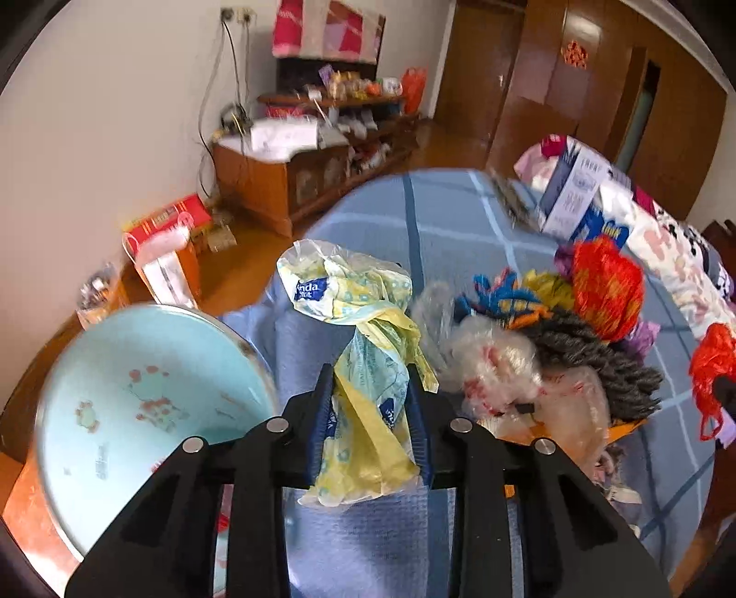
Operator: So how far away from us is the red foil wrapper near (607,286) in this picture, in cm? Round it.
Robot: Roughly 14 centimetres
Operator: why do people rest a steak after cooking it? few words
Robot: So it keeps more juice
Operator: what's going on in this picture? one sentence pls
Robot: A two-jaw gripper is at a crumpled yellow and clear plastic bag, with a pale blue basin to the left, more bunched-up bags to the right, and a cluttered room behind.
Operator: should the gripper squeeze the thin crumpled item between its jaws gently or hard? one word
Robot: Gently
Operator: Which is farther out, the light blue basin near (184,348) or point (197,411)?
Robot: Point (197,411)
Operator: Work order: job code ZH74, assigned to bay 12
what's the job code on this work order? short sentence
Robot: The job code is ZH74.
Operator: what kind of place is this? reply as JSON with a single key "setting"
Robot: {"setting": "cluttered room in a home"}
